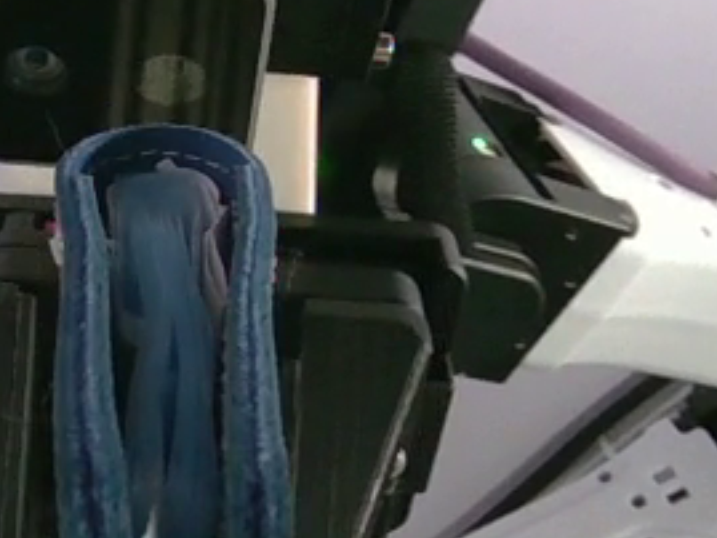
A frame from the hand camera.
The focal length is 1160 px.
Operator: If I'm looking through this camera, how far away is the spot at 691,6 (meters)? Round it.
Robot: About 0.67 meters.
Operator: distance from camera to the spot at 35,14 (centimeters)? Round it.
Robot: About 15 centimeters.
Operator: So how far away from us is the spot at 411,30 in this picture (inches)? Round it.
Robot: About 10 inches.
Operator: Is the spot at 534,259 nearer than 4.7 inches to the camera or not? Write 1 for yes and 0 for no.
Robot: 0
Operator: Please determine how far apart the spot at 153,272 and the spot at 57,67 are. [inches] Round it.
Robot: About 3 inches.
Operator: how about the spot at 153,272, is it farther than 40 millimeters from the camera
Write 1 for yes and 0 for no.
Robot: 1
